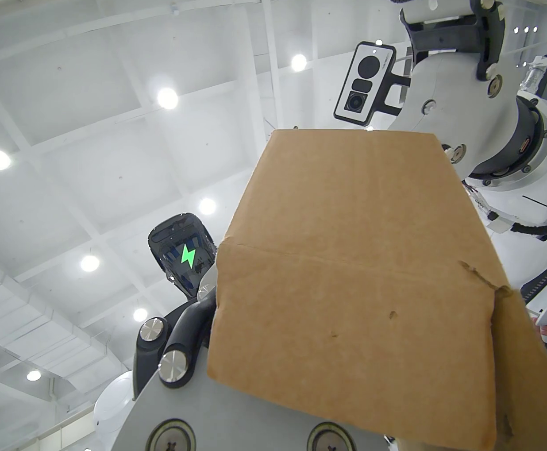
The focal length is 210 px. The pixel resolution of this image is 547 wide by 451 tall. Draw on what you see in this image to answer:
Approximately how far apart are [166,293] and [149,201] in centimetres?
214.8

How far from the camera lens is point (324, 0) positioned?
293.8 cm

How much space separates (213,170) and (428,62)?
12.903 ft

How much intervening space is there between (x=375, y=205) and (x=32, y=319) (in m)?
5.376

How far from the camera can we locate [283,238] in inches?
2.59

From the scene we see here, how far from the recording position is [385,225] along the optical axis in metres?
0.069

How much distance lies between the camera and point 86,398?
4126 millimetres

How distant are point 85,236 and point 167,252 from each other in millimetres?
4190

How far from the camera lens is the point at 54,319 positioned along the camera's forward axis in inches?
132.04

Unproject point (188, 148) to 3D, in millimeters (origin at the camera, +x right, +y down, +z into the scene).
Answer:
(-1460, -1266, 3403)

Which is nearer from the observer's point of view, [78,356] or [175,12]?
[175,12]

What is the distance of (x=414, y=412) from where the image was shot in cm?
5.2

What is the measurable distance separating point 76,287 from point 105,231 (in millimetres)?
1339

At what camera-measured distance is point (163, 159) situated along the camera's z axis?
3348 mm

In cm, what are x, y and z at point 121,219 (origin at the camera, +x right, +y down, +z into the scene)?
(-271.8, -8.5, 352.7)

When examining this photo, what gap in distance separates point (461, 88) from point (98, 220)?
451.4cm

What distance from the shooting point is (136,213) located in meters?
3.587

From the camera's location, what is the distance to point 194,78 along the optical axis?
2.950 m

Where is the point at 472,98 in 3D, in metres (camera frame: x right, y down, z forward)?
(0.103, -0.065, 0.105)

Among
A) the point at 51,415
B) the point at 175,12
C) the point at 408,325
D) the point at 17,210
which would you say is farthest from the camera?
the point at 51,415

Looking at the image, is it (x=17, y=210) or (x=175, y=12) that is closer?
(x=175, y=12)

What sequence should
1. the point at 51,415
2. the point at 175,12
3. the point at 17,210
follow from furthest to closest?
the point at 51,415
the point at 17,210
the point at 175,12

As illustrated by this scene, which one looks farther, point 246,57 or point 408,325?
point 246,57
